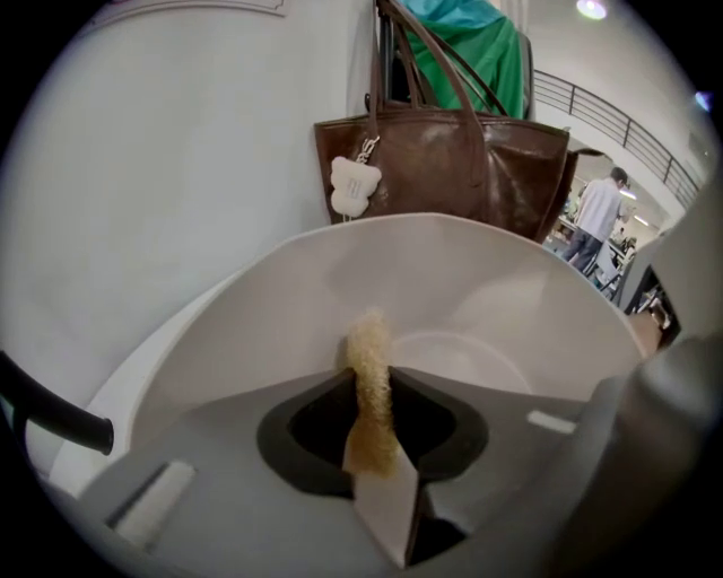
- depth of the point at (351,132)
[A] 42.9 cm
[B] 20.5 cm
- [B]
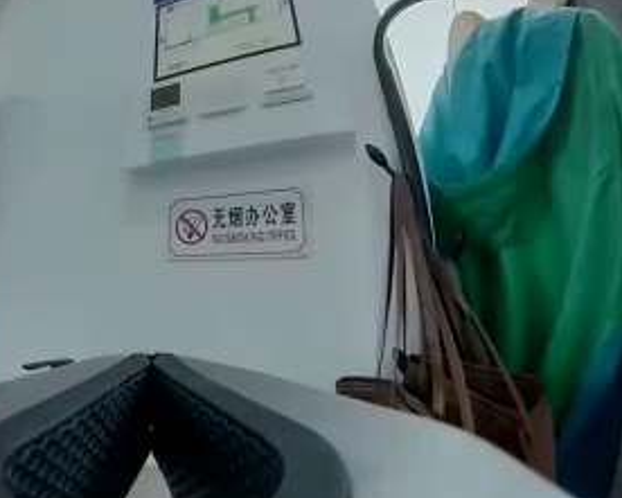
- depth of the point at (359,381)
[A] 51.4 cm
[B] 73.7 cm
- [A]
